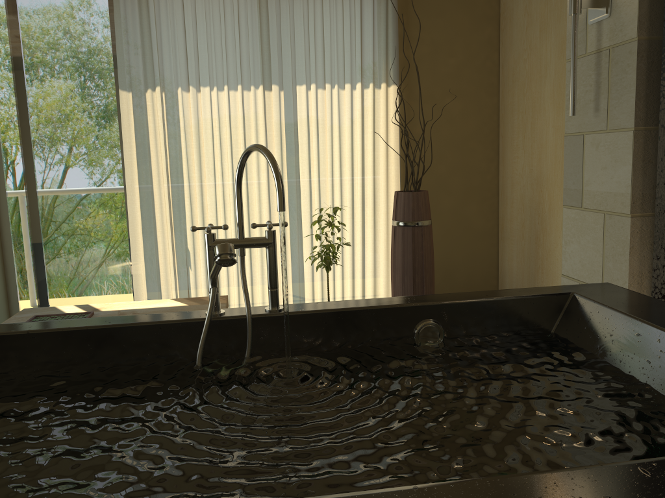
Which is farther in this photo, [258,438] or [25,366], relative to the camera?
[25,366]

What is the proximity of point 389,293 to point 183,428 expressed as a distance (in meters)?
2.82

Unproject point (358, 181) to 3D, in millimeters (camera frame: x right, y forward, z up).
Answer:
(168, 3775, 387)

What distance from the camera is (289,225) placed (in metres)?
3.75

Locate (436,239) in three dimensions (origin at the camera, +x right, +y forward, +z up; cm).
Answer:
(71, 393, 0)

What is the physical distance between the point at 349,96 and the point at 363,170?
0.48 m

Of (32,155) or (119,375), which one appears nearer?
(119,375)

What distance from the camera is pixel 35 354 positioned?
150 cm

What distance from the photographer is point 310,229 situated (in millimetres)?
3774

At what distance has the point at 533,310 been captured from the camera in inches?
66.4

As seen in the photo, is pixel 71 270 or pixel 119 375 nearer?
pixel 119 375

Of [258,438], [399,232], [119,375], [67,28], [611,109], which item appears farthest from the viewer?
[67,28]

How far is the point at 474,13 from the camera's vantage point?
12.3 ft

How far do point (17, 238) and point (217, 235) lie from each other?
1.29 m

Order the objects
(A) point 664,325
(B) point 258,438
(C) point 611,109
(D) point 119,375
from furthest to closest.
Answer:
(C) point 611,109
(D) point 119,375
(A) point 664,325
(B) point 258,438

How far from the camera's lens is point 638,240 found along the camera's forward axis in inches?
82.6

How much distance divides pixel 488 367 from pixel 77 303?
3166mm

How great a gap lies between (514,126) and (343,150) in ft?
3.61

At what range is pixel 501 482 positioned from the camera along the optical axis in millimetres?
732

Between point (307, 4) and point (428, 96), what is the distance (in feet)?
3.18

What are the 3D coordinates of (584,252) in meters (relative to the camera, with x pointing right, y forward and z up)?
(1.04, 2.38, -0.05)

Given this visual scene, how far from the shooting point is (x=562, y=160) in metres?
3.12

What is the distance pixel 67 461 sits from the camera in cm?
104
